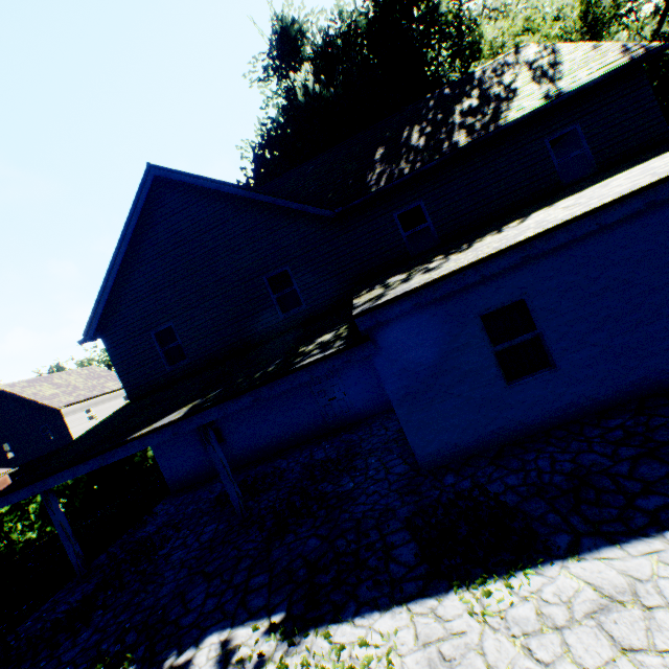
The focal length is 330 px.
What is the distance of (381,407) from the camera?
465 inches

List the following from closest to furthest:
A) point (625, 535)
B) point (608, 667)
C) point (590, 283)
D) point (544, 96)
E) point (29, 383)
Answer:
point (608, 667), point (625, 535), point (590, 283), point (544, 96), point (29, 383)

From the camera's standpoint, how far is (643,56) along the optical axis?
939cm

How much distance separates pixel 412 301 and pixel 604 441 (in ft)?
12.5

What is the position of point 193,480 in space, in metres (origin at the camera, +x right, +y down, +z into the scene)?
(-5.53, 5.74, 13.16)

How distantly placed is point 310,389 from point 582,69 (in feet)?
44.4

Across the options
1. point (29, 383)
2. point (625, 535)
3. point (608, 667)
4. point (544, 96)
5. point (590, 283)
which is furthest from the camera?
point (29, 383)

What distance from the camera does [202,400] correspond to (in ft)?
25.3

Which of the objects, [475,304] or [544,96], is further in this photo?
[544,96]

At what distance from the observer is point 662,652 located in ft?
8.63

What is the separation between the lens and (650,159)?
306 inches

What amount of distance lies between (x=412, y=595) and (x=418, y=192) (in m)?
10.6

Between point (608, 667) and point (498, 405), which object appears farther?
point (498, 405)

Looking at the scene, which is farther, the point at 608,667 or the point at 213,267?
the point at 213,267

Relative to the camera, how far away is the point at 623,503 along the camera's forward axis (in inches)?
160

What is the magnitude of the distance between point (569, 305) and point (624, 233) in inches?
58.8

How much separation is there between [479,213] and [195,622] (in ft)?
40.0

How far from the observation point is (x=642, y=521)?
3752 mm

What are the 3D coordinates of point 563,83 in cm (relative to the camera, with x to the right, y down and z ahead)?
(713, -782, 1040)

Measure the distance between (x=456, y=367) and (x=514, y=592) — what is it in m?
3.59

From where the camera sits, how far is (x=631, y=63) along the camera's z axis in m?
9.45

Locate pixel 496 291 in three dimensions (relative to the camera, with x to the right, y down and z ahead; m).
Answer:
(3.01, -0.81, 6.23)

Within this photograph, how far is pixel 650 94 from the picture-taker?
9.81 metres
